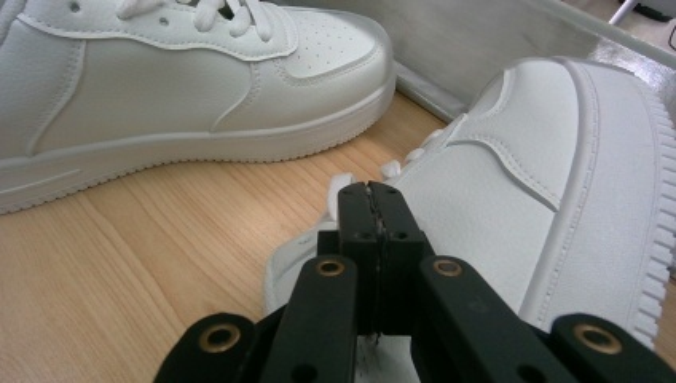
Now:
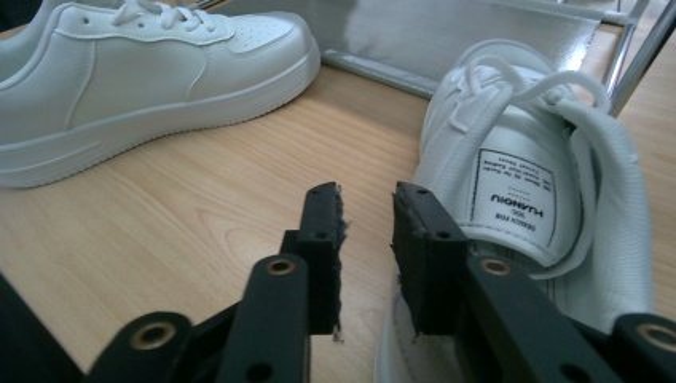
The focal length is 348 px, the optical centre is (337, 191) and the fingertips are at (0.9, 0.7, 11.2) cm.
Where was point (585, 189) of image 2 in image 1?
out of view
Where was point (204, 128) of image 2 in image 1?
[228, 161]
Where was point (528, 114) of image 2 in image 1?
out of view
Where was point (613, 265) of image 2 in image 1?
out of view
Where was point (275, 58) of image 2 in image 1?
[344, 89]
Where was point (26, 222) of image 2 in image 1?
out of view
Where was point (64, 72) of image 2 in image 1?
[31, 83]
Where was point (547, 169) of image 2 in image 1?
out of view
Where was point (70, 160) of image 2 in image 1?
[33, 190]
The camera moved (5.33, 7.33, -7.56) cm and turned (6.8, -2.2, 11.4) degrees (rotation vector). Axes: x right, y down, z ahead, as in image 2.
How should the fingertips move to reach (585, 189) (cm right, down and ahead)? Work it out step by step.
Match in image 1: out of view, so can't triangulate
Depth by eye ≈ 13.3 cm
Right of the camera = (x − centre x) × depth / focal length = (585 − 337) × 13.3 / 348 = 9.5 cm
Down from the camera = (y − centre y) × depth / focal length = (189 − 191) × 13.3 / 348 = -0.1 cm
From the fingertips = (right, down, depth) − fingertips = (9.5, -0.1, 13.3) − (0.9, 0.7, 11.2) = (8.6, -0.8, 2.1) cm
Between the fingers? no
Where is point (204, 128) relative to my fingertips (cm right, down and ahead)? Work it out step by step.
Match in image 1: (228, 161)
Lens distortion: small
Corrected for the turn = (228, 161) rotated by (-6.8, 2.2, -11.4) degrees = (243, 223)
Parallax in y = 223 − 128 = 95 px
Pixels from centre = 223 − 191 = 32 px
Depth = (focal length × move down − pixels from centre × move ahead) / parallax = (348 × 7.33 − 32 × (-7.56)) / 95 = (2550.84 − (-241.92)) / 95 = 2792.76 / 95 = 29.4 cm
Right of the camera = (x − centre x) × depth / focal length = (204 − 337) × 29.4 / 348 = -11.2 cm
Down from the camera = (y − centre y) × depth / focal length = (128 − 191) × 29.4 / 348 = -5.3 cm
From the fingertips = (right, down, depth) − fingertips = (-11.2, -5.3, 29.4) − (0.9, 0.7, 11.2) = (-12.1, -6.0, 18.2) cm
Between the fingers? no
